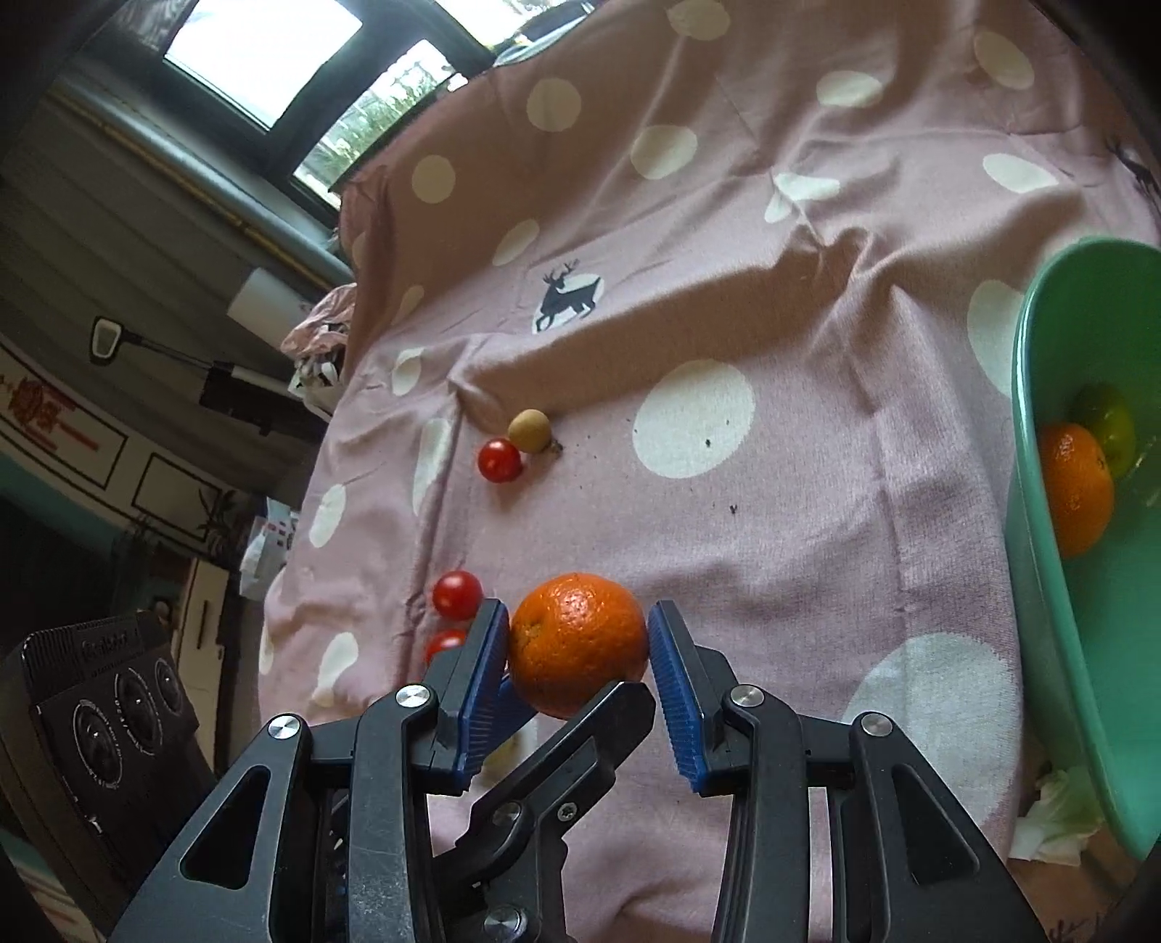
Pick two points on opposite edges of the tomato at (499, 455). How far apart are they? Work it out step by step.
True span ~ 2.7 cm
Edges: (499, 438), (499, 482)
Span in pixels = 482 - 438 = 44 px
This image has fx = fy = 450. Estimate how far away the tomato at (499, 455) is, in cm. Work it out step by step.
Depth = focal length * true span / span in pixels = 450 * 2.7 / 44 = 27.6 cm
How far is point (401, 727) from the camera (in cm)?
6.7
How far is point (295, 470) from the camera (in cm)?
171.2
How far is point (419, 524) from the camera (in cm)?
25.9
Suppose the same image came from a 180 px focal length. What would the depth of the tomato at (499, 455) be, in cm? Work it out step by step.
Depth = focal length * true span / span in pixels = 180 * 2.7 / 44 = 11.0 cm
